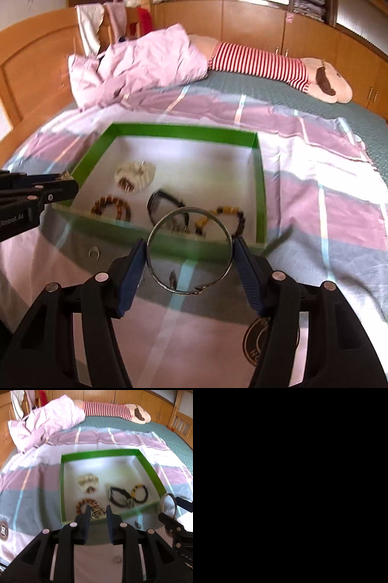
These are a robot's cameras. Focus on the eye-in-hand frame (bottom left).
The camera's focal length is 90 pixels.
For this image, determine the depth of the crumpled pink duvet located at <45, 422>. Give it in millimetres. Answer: 413 millimetres
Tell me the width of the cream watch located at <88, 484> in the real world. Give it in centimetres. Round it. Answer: 6 centimetres
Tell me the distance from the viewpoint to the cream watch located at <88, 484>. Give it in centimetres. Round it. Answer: 25 centimetres
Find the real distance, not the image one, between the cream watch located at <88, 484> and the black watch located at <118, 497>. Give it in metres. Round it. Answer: 0.10 metres
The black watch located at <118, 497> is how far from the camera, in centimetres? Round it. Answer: 27 centimetres
